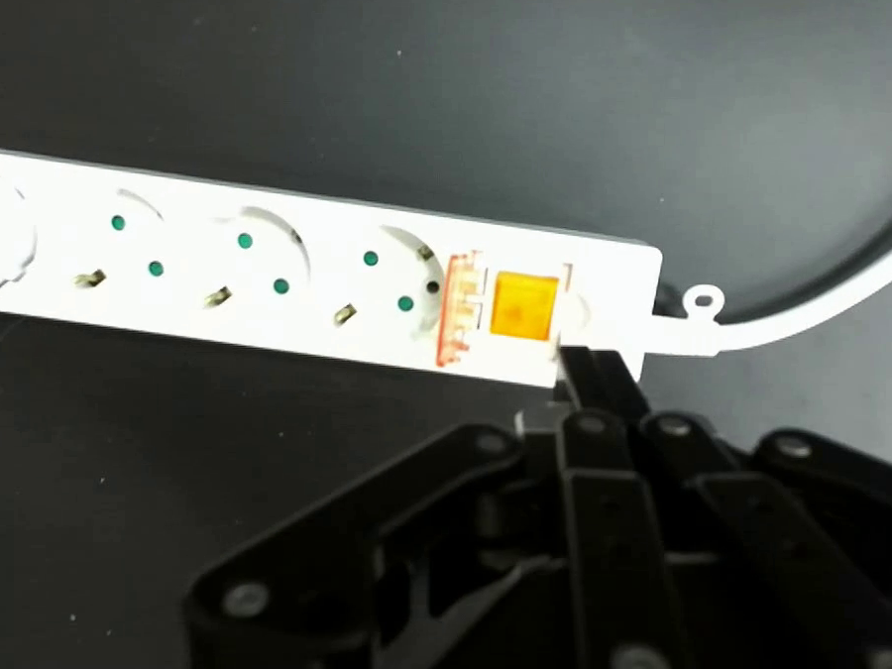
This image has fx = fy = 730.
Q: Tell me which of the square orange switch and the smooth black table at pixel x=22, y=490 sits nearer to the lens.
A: square orange switch
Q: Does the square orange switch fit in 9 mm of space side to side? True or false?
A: false
